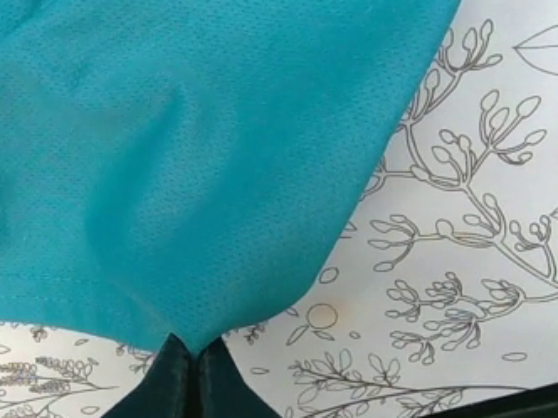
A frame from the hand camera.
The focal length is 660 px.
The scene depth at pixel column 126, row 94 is 16.9 centimeters.
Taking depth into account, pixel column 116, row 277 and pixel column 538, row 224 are 11.4 centimeters apart.
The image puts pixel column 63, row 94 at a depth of 17.1 centimeters.
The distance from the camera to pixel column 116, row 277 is 16.9 centimeters.
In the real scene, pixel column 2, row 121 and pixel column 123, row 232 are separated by 4.7 centimeters, point to point.
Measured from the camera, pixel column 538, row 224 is 18.7 centimeters away.
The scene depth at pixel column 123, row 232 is 16.7 centimeters.
